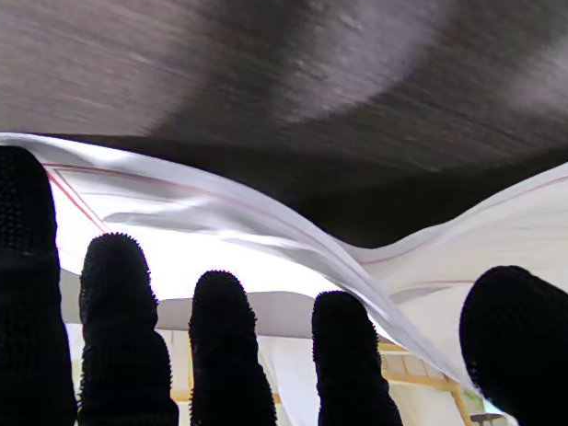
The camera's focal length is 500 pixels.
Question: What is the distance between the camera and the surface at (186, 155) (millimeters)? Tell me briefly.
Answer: The surface at (186, 155) is at a depth of 104 millimeters.

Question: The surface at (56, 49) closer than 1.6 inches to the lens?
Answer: no

